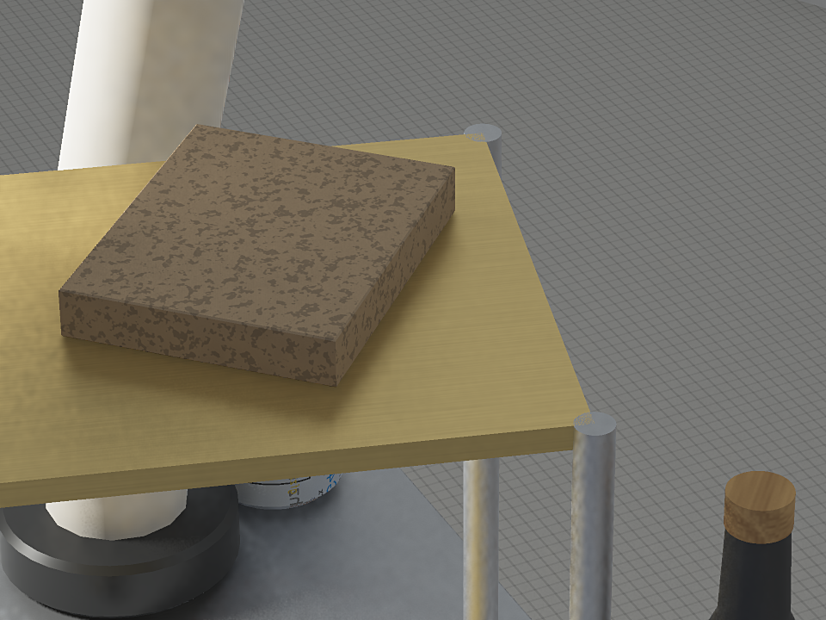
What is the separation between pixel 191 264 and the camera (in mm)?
1580

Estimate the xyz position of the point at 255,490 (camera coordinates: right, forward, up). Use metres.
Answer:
(-0.089, 2.024, -0.102)

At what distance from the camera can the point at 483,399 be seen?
153.1 centimetres

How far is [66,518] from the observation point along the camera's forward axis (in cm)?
195.7

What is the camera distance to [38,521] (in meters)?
1.968

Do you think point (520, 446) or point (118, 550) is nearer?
point (520, 446)

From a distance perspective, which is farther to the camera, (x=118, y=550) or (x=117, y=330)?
(x=118, y=550)

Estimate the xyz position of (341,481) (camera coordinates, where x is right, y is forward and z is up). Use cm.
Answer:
(-4.1, 206.0, -9.9)

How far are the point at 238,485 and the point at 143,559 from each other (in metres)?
0.108

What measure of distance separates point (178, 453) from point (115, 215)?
0.202 meters

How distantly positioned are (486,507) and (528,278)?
250 millimetres

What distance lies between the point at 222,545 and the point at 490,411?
47.0 cm

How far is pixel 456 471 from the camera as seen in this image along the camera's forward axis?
144.06 inches

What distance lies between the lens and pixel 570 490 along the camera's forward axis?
3629 millimetres

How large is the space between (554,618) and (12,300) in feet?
6.213

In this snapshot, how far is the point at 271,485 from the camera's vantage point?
202.1cm

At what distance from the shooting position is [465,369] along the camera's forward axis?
1.551 metres

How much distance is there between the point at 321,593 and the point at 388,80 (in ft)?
8.044

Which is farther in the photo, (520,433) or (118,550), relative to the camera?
(118,550)

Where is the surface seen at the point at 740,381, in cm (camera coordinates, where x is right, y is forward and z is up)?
(34.8, 379.9, -7.6)

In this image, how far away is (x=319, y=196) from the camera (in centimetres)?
163.0
